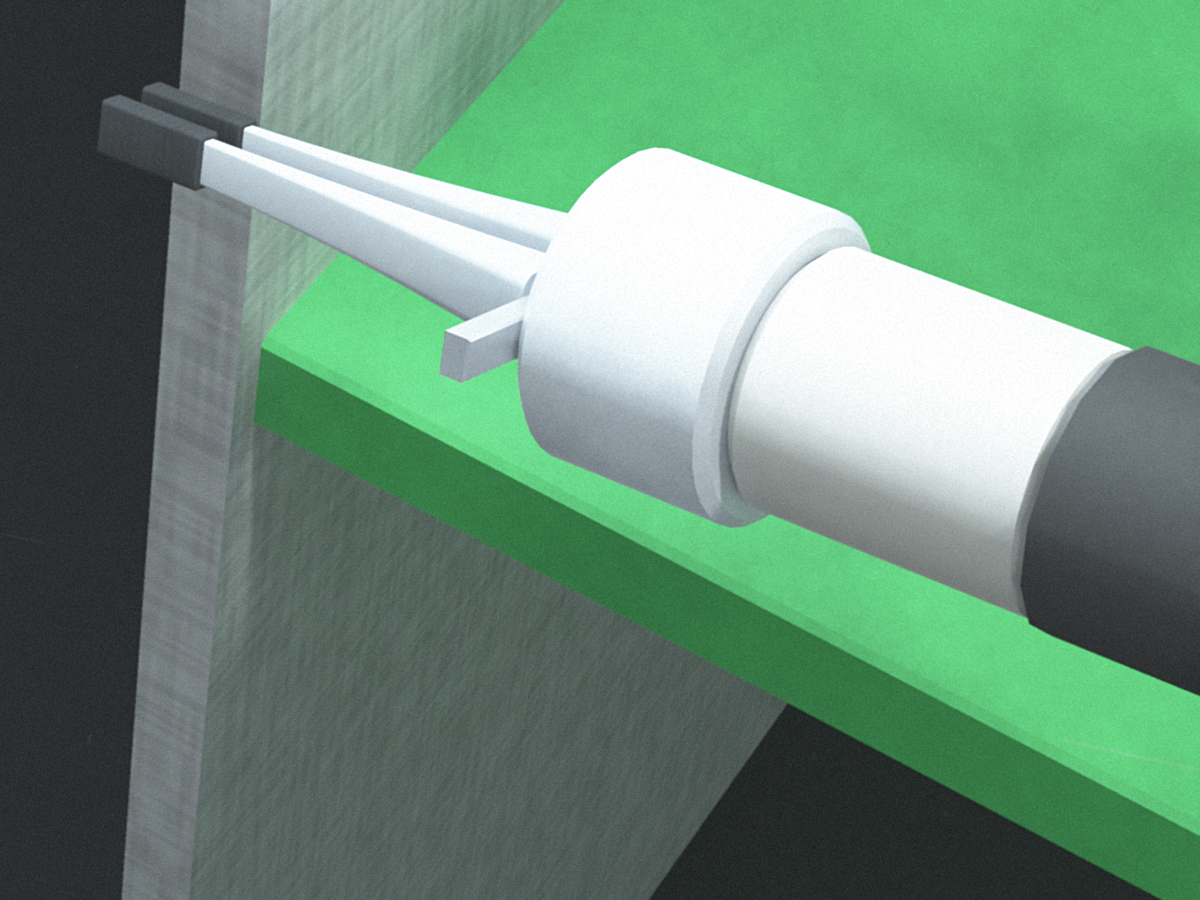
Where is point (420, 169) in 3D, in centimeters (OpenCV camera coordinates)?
(-4.2, -6.6, 101.7)

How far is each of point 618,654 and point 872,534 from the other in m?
0.660

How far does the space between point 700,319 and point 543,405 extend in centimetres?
4.0

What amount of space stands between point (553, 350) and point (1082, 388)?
0.102m

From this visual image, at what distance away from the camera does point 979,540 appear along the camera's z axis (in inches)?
30.31

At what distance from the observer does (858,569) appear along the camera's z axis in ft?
3.129

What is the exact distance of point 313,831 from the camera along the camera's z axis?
3.954 feet

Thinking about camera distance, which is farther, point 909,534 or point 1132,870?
point 1132,870

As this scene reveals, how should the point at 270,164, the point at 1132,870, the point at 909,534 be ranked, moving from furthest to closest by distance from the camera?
the point at 1132,870
the point at 270,164
the point at 909,534

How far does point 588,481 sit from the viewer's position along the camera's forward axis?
3.151ft

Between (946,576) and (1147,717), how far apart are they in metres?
0.167

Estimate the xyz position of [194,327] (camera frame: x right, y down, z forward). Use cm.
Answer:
(-9.1, -2.7, 96.8)

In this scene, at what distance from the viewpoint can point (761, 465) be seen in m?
0.793

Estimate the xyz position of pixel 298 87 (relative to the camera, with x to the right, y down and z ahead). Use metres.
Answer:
(-0.064, -0.077, 0.922)

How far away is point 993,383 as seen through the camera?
30.31 inches

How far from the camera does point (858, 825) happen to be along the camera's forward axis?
172.3cm

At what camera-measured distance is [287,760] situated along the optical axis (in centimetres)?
115.0

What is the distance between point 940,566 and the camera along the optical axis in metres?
0.781

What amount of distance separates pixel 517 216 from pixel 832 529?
10.0 centimetres

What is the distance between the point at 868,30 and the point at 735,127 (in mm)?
51

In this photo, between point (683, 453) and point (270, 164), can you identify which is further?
point (270, 164)

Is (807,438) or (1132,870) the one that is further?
(1132,870)

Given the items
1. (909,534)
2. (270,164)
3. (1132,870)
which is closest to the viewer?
(909,534)
